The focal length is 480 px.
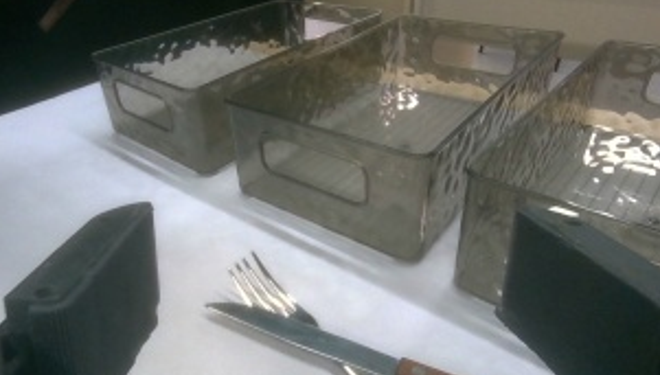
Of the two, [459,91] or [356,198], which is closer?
[356,198]

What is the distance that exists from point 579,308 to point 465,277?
0.632ft

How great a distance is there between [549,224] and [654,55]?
385 mm

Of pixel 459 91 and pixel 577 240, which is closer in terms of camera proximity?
pixel 577 240

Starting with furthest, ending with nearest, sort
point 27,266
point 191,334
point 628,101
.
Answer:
point 628,101 → point 27,266 → point 191,334

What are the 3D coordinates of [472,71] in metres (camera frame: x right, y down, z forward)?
(0.139, -0.114, 0.486)

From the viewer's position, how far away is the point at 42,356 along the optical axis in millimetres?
57

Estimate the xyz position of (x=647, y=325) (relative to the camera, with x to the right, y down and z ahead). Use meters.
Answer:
(0.044, 0.019, 0.070)

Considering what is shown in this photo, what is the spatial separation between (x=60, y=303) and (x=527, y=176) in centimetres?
31.9

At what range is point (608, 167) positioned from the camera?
38.3cm

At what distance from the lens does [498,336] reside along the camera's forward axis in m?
0.250

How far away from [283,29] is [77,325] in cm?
58.4

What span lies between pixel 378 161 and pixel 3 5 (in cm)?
68.1

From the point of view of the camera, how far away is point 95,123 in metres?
0.474

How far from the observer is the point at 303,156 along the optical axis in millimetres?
307

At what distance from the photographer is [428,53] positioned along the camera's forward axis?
50.1 cm

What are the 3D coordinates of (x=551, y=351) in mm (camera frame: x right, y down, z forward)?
(40, 30, 90)

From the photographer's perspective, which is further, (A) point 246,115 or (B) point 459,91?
(B) point 459,91

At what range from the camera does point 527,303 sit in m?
0.095

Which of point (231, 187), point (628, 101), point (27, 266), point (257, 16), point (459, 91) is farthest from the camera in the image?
point (257, 16)

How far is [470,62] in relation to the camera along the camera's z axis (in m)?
0.482

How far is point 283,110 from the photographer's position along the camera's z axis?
38.3 cm

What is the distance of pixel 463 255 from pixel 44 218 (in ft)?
0.970
